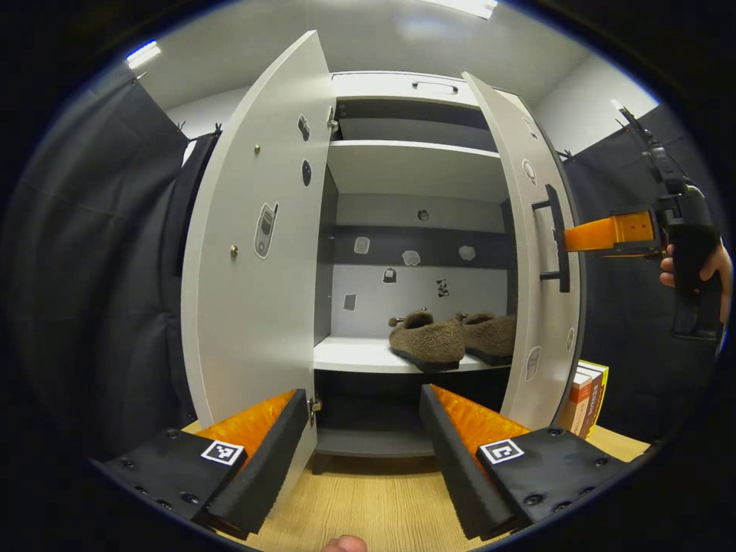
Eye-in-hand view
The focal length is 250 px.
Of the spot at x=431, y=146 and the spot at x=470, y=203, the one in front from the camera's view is the spot at x=431, y=146.
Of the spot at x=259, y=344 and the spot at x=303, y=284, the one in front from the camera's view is the spot at x=259, y=344.
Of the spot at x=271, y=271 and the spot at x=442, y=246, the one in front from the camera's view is the spot at x=271, y=271.
